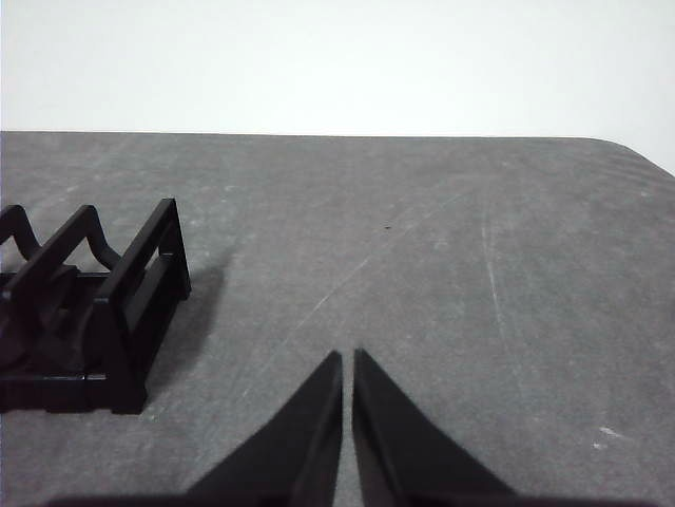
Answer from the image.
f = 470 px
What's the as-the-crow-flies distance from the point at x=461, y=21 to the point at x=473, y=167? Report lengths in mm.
~197 mm
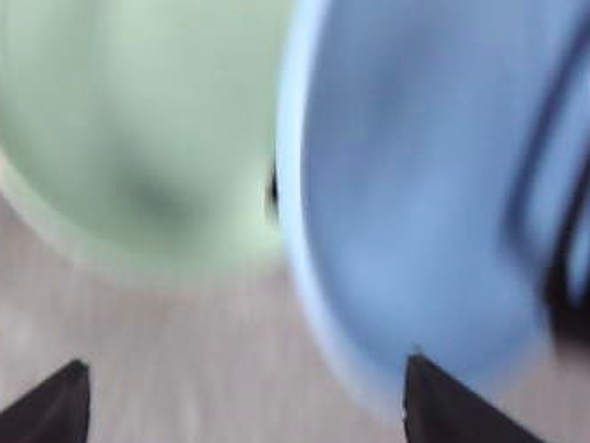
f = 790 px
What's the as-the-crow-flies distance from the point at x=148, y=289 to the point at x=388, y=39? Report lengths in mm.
~225 mm
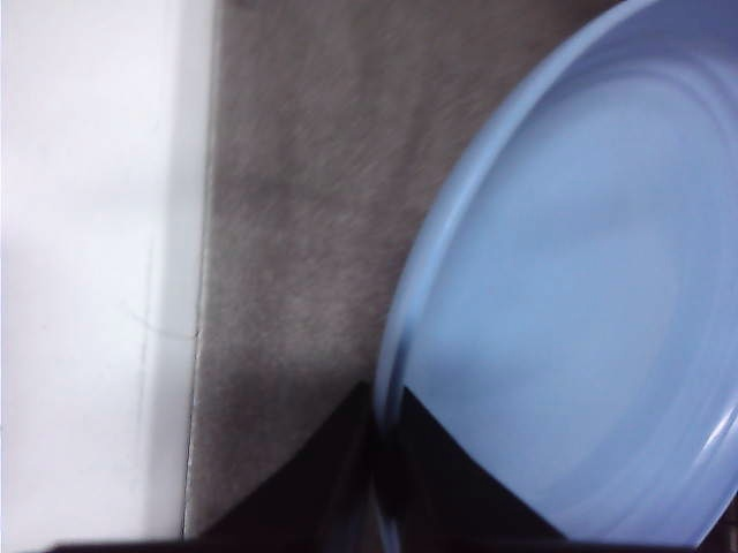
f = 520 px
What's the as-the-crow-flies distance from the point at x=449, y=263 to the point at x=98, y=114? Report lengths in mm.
~125 mm
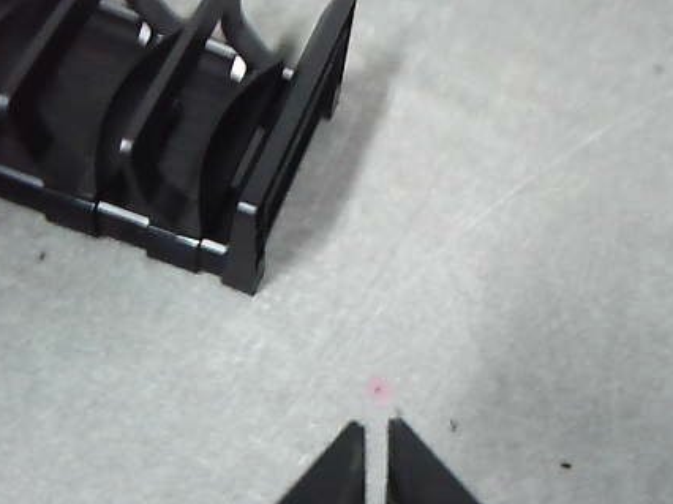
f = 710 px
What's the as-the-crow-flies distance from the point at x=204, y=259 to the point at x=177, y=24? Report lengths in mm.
~115 mm
